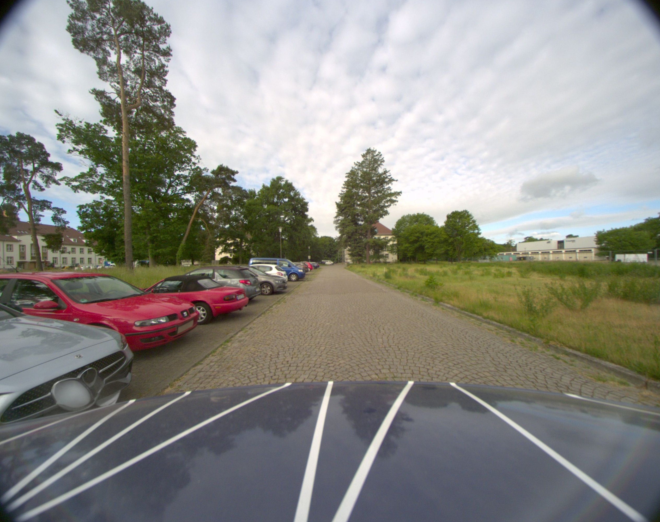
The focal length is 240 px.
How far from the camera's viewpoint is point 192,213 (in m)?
49.6

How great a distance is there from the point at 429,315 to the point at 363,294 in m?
4.61

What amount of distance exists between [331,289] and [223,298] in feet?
26.5

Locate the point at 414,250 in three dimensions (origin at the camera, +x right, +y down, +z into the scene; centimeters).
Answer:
(2267, -260, 6309)

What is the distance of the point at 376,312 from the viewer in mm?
7621

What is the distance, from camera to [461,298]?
27.9ft

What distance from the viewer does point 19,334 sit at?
9.83 ft

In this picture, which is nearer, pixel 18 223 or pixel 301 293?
pixel 301 293

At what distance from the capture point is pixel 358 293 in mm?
12320

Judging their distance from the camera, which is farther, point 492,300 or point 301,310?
point 492,300

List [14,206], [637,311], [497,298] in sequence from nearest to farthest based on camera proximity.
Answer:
[637,311]
[497,298]
[14,206]

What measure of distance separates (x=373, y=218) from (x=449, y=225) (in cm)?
1697

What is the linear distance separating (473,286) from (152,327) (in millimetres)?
13718

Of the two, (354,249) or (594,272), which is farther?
(354,249)

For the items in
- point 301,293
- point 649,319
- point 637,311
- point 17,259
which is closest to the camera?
point 649,319

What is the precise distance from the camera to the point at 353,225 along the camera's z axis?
2421 inches

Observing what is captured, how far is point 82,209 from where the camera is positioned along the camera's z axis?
2162 inches

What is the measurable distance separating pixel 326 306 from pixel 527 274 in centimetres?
1938

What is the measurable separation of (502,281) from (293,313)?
14.6 m

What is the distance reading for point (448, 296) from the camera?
928 centimetres

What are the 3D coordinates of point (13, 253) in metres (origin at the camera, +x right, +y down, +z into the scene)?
(-95.67, -2.15, 72.40)

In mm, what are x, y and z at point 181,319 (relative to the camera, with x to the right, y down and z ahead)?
(-2821, 1101, 4516)

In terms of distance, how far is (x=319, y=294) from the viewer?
12038 millimetres
